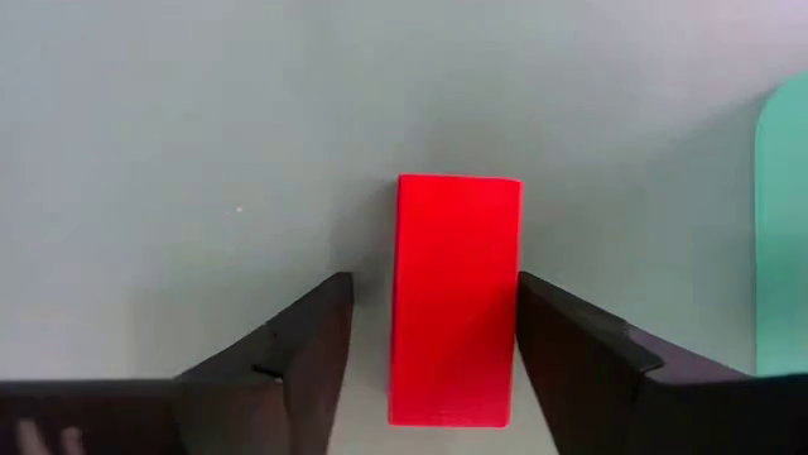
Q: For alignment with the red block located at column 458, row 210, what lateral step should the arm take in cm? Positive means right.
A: 0.2
